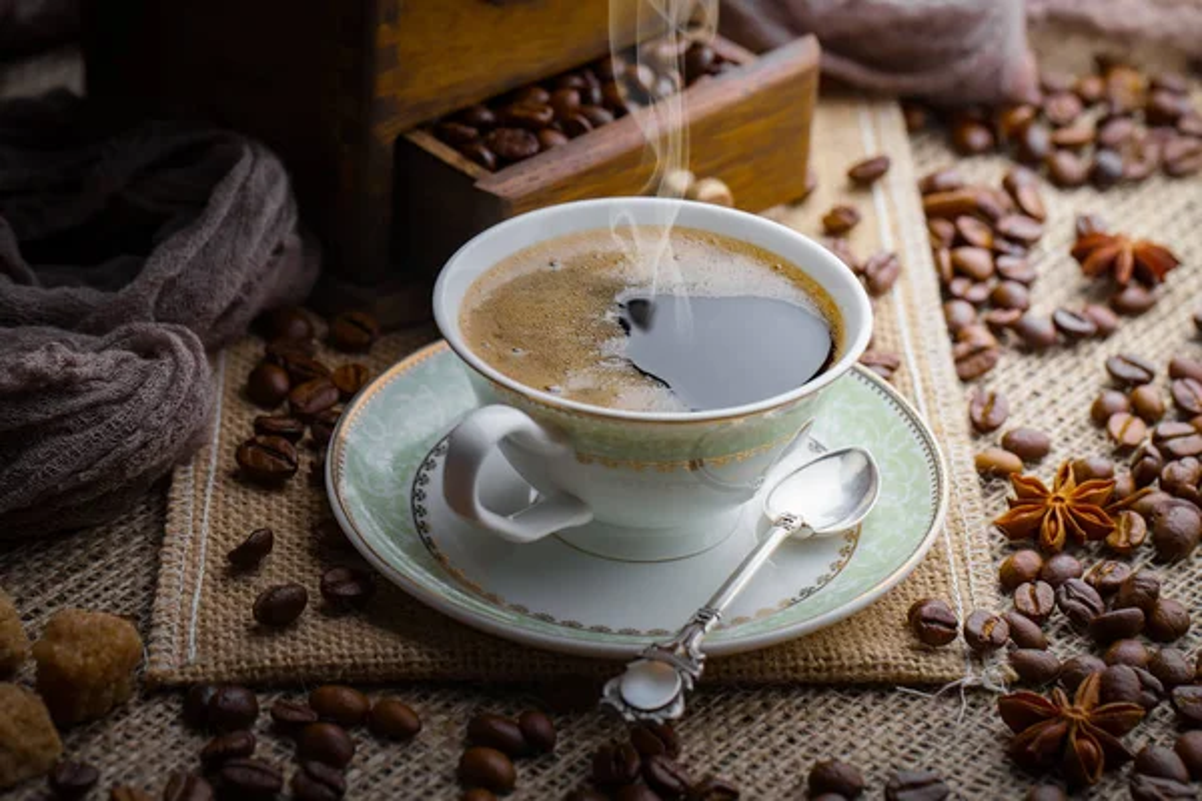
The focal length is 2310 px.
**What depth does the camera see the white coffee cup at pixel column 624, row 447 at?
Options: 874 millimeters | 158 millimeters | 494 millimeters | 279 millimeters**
494 millimeters

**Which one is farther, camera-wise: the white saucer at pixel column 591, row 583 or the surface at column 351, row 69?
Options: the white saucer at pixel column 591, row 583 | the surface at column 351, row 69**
the surface at column 351, row 69

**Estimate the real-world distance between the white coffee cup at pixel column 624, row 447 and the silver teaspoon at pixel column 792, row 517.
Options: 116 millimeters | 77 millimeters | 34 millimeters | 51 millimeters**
51 millimeters

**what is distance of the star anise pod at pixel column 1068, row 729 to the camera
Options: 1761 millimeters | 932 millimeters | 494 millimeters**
494 millimeters

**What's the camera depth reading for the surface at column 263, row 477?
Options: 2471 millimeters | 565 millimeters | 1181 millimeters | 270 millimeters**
565 millimeters

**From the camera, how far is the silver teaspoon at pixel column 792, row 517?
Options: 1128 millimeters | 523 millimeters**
523 millimeters

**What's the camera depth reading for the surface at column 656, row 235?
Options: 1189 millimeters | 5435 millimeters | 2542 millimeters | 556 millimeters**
556 millimeters

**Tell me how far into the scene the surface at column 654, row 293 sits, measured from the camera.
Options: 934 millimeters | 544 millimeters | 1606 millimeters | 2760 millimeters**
544 millimeters

